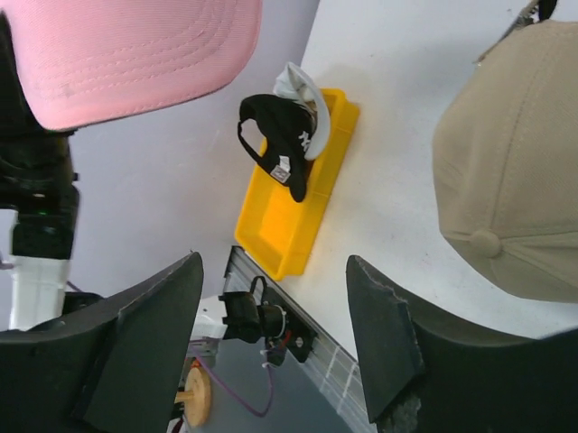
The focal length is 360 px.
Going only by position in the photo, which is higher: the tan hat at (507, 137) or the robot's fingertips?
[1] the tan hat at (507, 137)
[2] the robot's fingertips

[1] the tan hat at (507, 137)

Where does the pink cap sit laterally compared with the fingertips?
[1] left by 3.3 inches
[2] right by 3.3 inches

[1] left by 3.3 inches

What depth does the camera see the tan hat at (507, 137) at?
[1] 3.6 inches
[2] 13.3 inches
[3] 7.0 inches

[3] 7.0 inches

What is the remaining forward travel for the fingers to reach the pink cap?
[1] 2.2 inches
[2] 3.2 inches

[2] 3.2 inches

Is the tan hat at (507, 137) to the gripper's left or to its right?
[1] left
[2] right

[2] right

